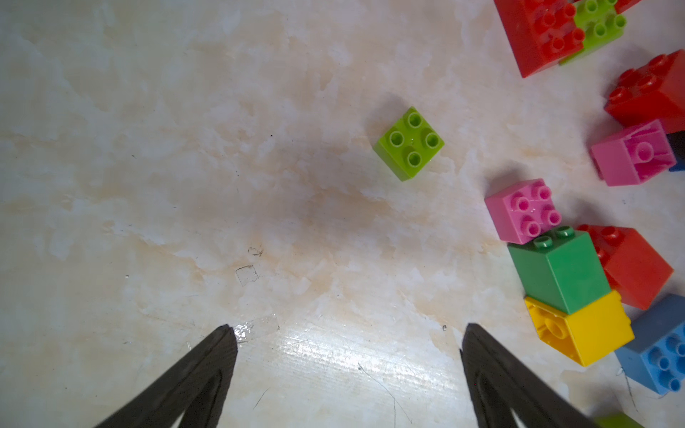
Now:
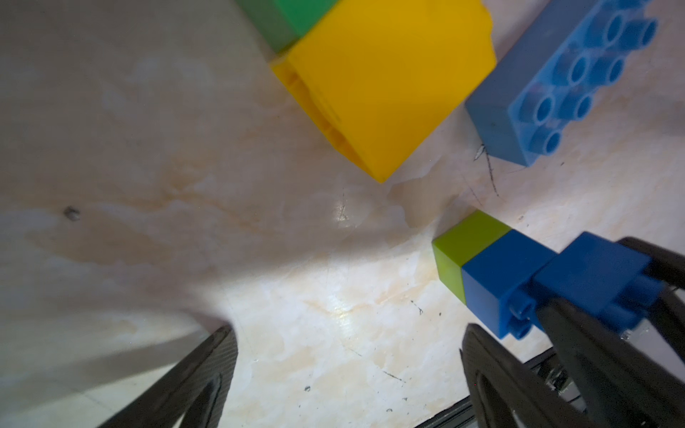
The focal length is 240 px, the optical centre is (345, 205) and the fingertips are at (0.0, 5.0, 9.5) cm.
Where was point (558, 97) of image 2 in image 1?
[672, 358]
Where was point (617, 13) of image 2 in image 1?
out of view
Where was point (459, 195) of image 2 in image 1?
[606, 397]
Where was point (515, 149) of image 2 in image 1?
[648, 379]
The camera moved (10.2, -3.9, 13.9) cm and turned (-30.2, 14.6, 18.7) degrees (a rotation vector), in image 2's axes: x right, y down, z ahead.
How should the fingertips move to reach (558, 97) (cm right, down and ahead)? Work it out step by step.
Match in image 1: (672, 358)
Lens distortion: small, but non-square pixels can throw off triangulation
Depth ≈ 8.9 cm
Right of the camera ≈ 8.0 cm
Down from the camera ≈ -3.8 cm
Offset = (right, down, depth) − fingertips = (8.0, -3.8, 8.9) − (0.0, 5.0, 9.5) = (8.0, -8.8, -0.6) cm
Would closing now pinch that exact spot? no
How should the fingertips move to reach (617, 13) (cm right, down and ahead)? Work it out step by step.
Match in image 1: out of view, so can't triangulate
Depth ≈ 8.0 cm
Right of the camera ≈ 9.1 cm
Down from the camera ≈ -6.0 cm
Offset = (right, down, depth) − fingertips = (9.1, -6.0, 8.0) − (0.0, 5.0, 9.5) = (9.1, -11.0, -1.5) cm
Would closing now pinch that exact spot? no
